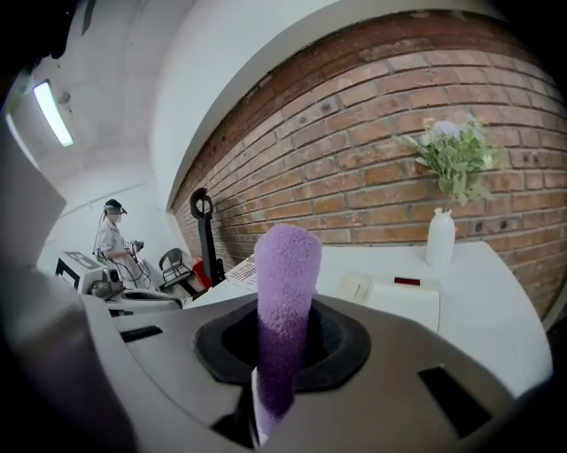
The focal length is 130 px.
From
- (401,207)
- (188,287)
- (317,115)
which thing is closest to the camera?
(401,207)

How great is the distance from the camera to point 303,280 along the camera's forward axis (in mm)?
70

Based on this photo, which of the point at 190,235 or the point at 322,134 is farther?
the point at 190,235

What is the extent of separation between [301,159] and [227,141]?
0.468m

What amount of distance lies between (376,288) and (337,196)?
304 millimetres

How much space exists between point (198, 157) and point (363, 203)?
111.5 centimetres

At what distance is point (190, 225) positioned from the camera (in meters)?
1.582

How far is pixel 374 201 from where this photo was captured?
1.125 feet

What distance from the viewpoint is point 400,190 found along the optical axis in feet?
0.947

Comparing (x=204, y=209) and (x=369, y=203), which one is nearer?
(x=369, y=203)

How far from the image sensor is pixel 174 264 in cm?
211.8

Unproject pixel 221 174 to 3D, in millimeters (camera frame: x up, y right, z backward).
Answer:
(311, -392, -746)

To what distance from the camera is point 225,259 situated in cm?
118.0

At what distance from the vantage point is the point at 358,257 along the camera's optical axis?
0.363 metres

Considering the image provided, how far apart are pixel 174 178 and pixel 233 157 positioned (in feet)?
2.671

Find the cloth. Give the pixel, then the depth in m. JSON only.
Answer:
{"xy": [285, 265], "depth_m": 0.071}

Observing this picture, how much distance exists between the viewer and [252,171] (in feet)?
1.906

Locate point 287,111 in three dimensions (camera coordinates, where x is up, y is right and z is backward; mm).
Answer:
(400, 9, -387)
